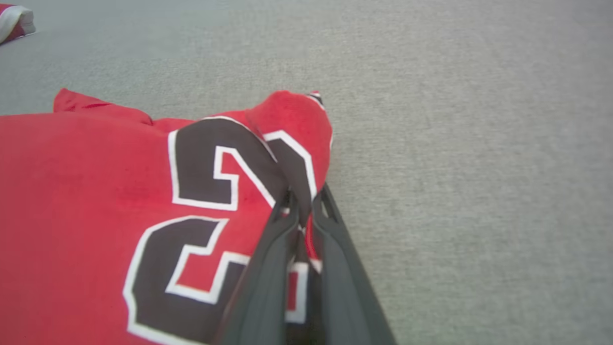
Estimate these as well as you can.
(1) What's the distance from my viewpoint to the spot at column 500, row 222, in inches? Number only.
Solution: 4.7
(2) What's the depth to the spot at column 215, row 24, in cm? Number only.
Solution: 23.3
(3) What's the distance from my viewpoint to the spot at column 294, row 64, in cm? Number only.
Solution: 18.4
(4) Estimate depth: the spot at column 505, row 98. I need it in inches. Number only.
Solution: 6.0
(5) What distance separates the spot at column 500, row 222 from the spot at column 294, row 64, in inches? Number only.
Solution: 6.4
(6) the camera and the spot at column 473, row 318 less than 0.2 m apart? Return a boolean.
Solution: True
